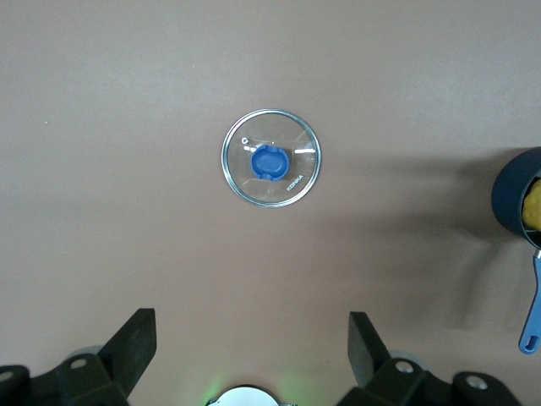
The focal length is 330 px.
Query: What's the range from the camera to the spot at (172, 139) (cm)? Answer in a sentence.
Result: The spot at (172, 139) sits about 57.5 cm away.
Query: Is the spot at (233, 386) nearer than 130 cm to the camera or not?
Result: yep
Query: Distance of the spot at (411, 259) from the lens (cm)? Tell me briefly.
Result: Around 60.6 cm.
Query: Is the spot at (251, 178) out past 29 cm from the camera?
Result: yep
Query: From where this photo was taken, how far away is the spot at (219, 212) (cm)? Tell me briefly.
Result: Estimated at 60.3 cm.
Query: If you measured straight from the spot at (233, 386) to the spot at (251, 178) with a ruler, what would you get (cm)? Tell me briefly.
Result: Approximately 44.8 cm.
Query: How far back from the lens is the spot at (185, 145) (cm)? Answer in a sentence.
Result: It's about 57.6 cm away.
